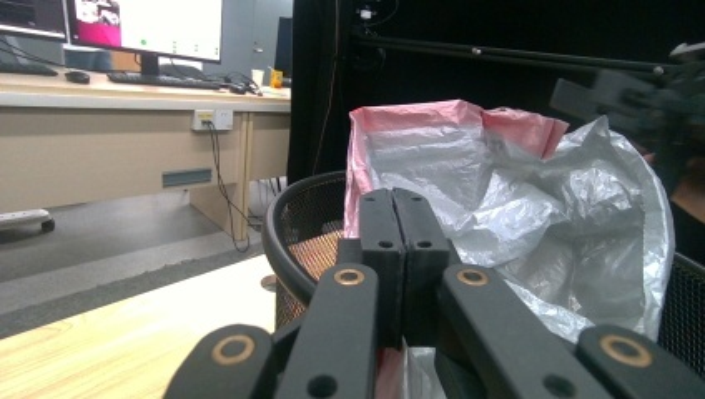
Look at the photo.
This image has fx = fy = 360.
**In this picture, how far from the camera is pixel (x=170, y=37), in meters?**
1.64 meters

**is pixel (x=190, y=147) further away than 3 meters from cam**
No

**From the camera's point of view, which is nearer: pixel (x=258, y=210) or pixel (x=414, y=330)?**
Pixel (x=414, y=330)

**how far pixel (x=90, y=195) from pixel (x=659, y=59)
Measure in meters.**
1.83 meters

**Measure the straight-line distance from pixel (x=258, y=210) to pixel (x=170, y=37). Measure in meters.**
1.00 meters

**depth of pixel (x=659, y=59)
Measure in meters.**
0.91 meters

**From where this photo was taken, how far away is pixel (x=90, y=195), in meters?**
1.33 meters

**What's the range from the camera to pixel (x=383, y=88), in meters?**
1.54 meters

